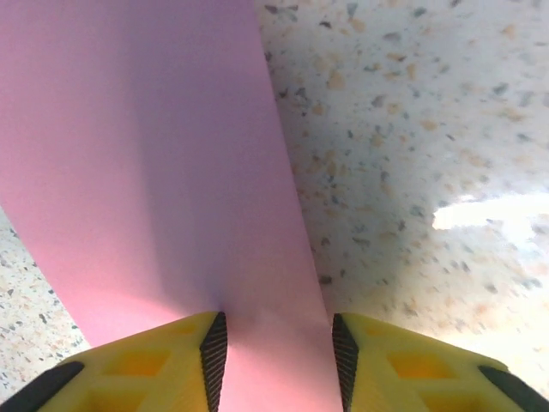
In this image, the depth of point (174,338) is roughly 0.07 meters.
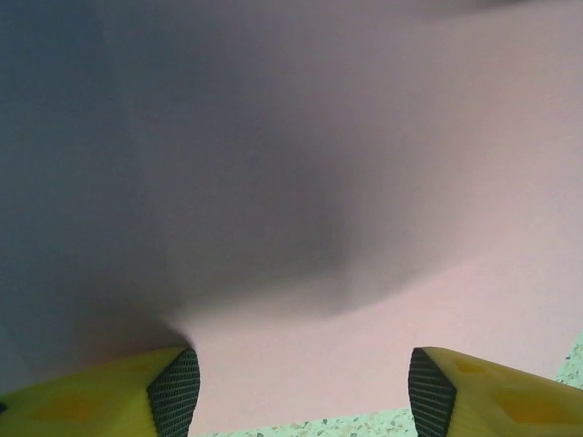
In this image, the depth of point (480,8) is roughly 0.08 meters.
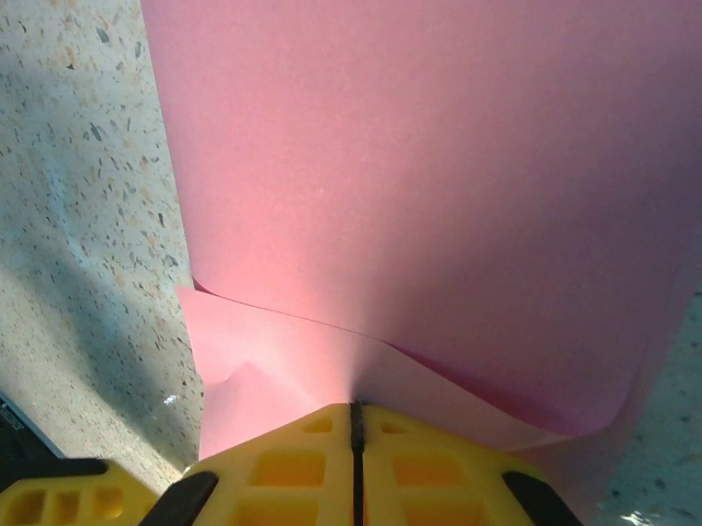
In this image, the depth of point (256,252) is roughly 0.09 meters.
